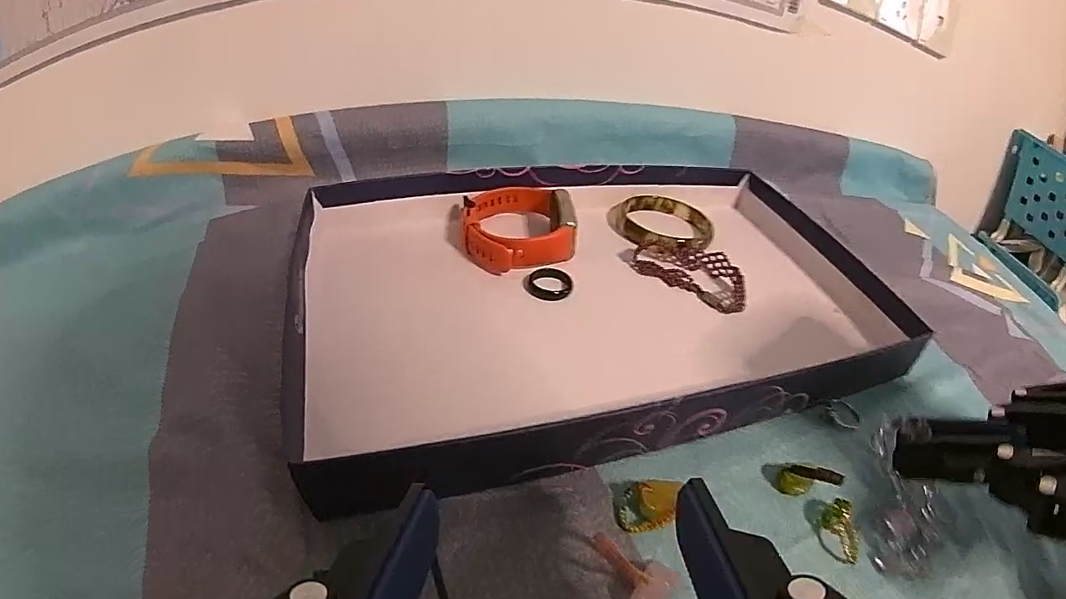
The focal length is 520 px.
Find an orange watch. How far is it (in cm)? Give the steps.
Pixel: (497, 252)
Endpoints: (461, 238), (575, 217)
Size in pixels = sqrt((575 - 461)**2 + (238 - 217)**2) = 116 px
True size ~ 5.9 cm
Depth = focal length * true size / size in pixels = 520 * 5.9 / 116 = 26.4 cm
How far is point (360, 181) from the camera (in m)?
0.259
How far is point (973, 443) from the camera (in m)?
0.146
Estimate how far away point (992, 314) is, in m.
0.314
